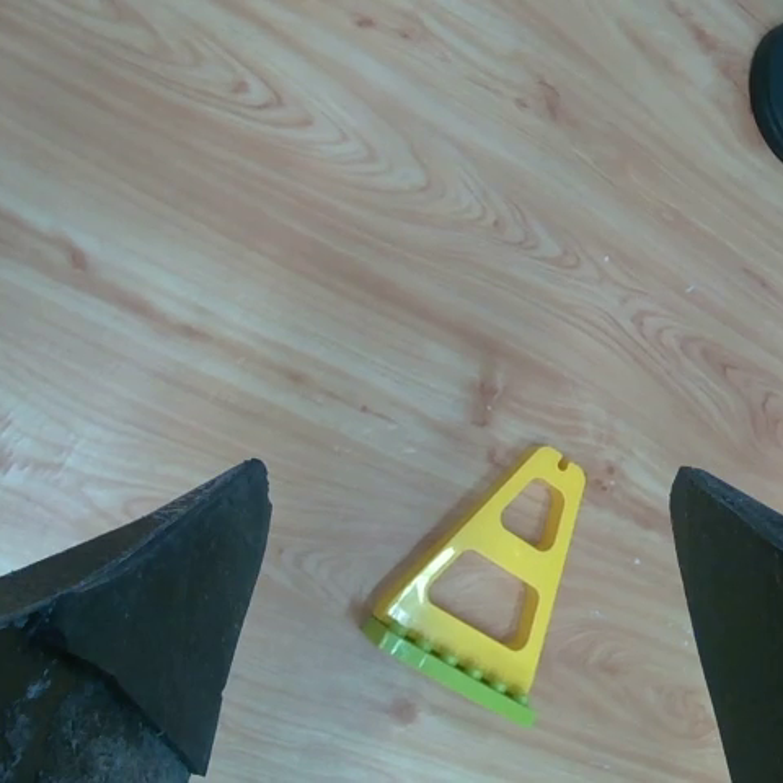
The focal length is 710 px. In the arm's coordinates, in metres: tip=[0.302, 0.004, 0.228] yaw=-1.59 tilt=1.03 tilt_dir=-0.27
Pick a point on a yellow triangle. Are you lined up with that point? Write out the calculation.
Yellow triangle: pixel (470, 651)
Going straight down, the gripper lands at: (302, 469)
Error right in the picture ≈ 0.090 m
Error up in the picture ≈ -0.095 m
Picture right, in the arm's axes = (cos(yaw), sin(yaw)) = (cos(-1.59), sin(-1.59)) = (-0.019, -1.000)
Picture up, in the arm's axes = (-sin(yaw), cos(yaw)) = (1.000, -0.019)
Move = error right · picture right + error up · picture up = 0.090 · (-0.019, -1.000) + (-0.095) · (1.000, -0.019) = (-0.097, -0.088) m
Goal = tip + move = (0.302, 0.004) + (-0.097, -0.088) = (0.205, -0.084) m
Distance to move = √((-0.097)² + (-0.088)²) = 0.131 m
Lined up (within 0.02 m)? 0.131 ≥ 0.02, so no
